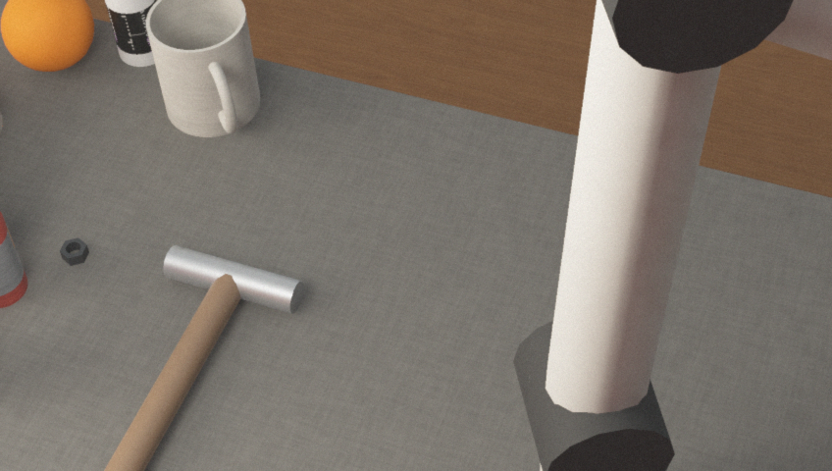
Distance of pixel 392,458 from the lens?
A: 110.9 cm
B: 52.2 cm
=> A
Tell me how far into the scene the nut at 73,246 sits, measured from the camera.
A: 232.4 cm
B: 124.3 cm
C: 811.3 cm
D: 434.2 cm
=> B
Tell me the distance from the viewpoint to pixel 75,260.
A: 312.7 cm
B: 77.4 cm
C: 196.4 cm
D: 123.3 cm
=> D
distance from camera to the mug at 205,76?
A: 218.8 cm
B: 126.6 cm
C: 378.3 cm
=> B
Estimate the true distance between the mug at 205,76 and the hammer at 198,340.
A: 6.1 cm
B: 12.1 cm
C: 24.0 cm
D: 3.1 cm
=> C
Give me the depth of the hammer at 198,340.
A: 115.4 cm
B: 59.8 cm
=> A
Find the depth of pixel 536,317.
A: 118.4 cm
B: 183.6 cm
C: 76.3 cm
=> A
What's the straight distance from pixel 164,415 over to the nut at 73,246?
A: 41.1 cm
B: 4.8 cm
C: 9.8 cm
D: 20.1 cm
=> D
